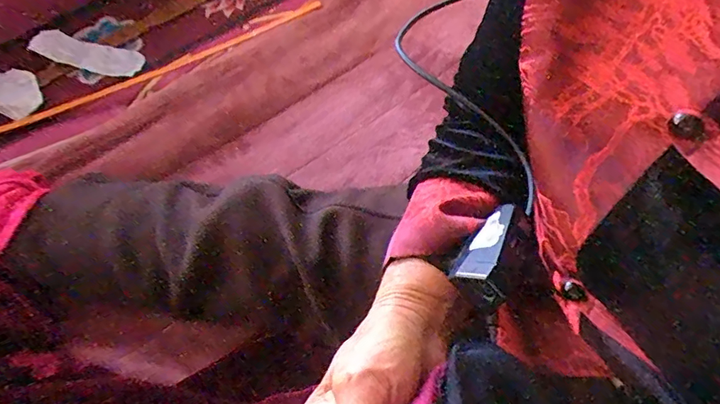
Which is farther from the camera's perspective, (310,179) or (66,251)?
(310,179)

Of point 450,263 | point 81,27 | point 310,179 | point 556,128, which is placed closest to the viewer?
point 556,128

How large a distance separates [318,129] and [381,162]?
3.94 inches

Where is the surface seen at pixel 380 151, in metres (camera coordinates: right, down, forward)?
(0.027, -0.067, 0.643)

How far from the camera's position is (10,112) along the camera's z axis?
0.729m

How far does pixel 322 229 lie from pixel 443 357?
0.639ft

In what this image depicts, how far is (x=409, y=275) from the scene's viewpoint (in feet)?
0.994

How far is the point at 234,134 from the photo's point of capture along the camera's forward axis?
66.1 cm

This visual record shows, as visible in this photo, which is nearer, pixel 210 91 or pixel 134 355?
pixel 134 355

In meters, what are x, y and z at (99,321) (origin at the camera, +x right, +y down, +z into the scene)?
(-0.276, 0.127, 0.516)

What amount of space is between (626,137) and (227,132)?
53.8 cm

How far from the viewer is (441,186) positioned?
1.118ft

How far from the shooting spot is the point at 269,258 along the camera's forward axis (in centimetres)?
45.8

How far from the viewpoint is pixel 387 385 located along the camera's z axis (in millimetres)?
241

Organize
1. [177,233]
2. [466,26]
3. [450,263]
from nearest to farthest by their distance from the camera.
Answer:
1. [450,263]
2. [177,233]
3. [466,26]

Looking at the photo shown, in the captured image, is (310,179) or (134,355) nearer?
(134,355)

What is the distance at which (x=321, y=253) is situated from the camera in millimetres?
446

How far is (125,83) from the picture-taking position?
2.419 ft

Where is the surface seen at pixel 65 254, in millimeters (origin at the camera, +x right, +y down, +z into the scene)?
(-321, 57, 531)

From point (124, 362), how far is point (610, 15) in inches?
20.75

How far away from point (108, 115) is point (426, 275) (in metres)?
0.601

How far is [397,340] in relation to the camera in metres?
0.257

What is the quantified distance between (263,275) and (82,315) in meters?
0.209
